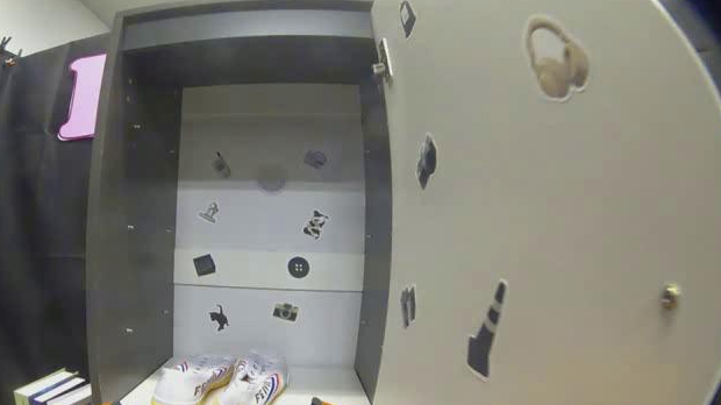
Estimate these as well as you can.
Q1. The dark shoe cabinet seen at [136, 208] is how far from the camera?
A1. Roughly 18.4 inches from the viewpoint.

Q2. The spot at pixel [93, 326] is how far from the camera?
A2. Roughly 13.3 inches from the viewpoint.

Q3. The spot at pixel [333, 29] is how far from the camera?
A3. Roughly 18.7 inches from the viewpoint.

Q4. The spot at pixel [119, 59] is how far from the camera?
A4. Roughly 15.9 inches from the viewpoint.

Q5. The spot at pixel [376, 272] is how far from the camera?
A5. Roughly 23.7 inches from the viewpoint.

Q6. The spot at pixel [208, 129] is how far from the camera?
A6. Roughly 27.3 inches from the viewpoint.

